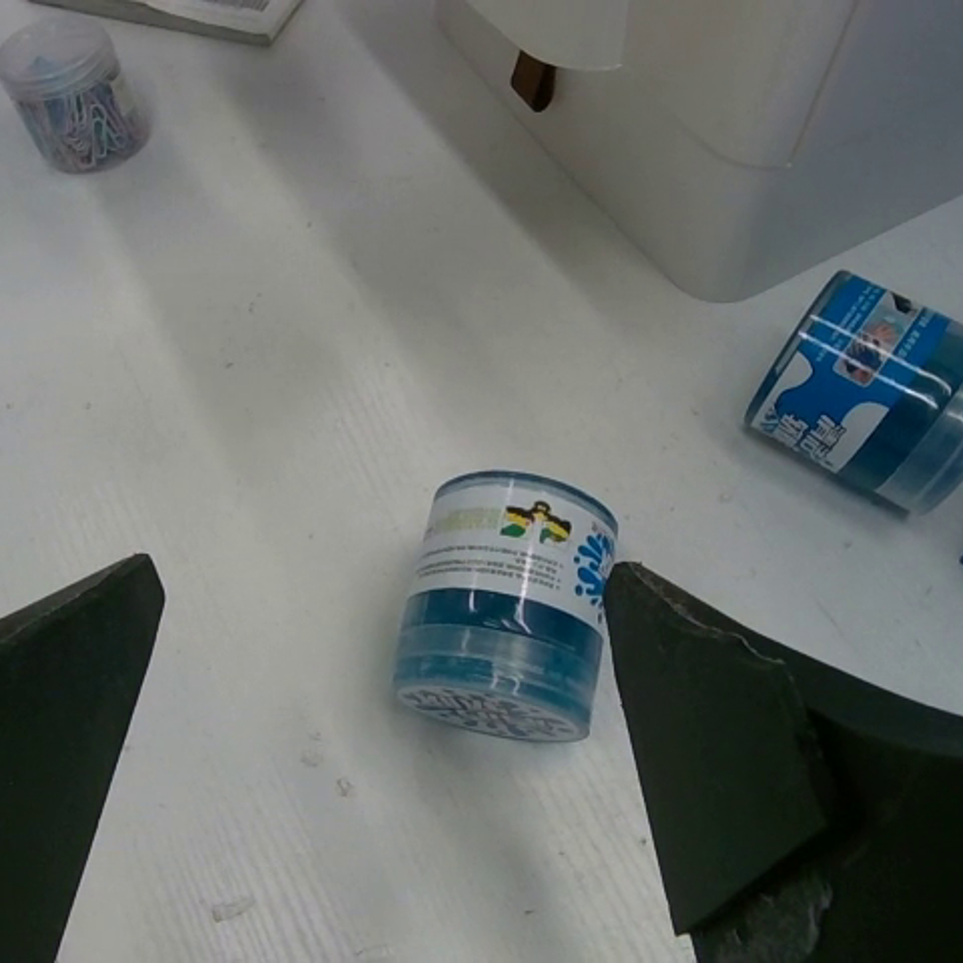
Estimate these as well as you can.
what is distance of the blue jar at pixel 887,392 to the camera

25.8cm

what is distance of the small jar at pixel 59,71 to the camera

38.8cm

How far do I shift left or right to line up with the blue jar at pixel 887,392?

16.3cm to the right

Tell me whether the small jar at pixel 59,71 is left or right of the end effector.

Left

